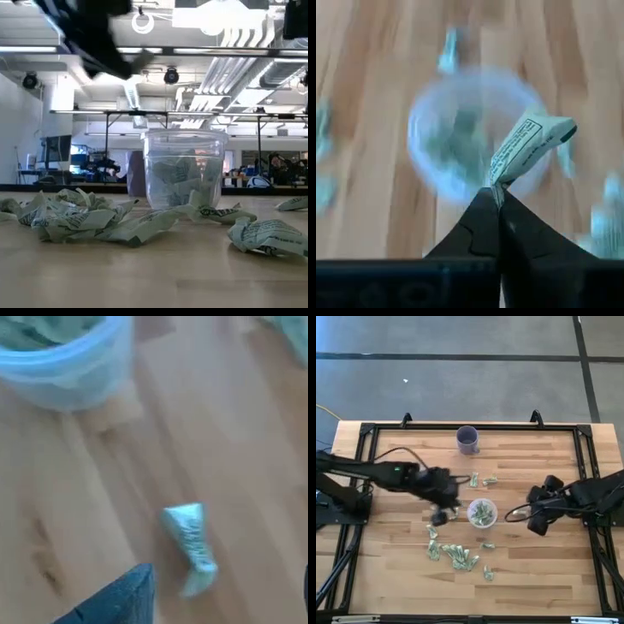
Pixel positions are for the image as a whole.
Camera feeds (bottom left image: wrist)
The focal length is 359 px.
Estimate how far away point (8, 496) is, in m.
0.224
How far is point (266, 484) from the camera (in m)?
0.243
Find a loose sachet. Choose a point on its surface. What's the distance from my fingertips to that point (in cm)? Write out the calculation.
Where the fingertips would meet: at (234, 576), depth: about 10.9 cm
Loose sachet: at (190, 546), depth: about 22.7 cm
Forward = object depth - fingertip depth = 22.7 - 10.9 = 11.8 cm
Right of the fingertips: about -1.6 cm
Down from the fingertips: about 0.1 cm
Straight-line distance = sqrt(forward^2 + right^2 + down^2) = sqrt(11.8^2 + (-1.6)^2 + 0.1^2) = 11.9 cm
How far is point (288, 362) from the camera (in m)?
0.258
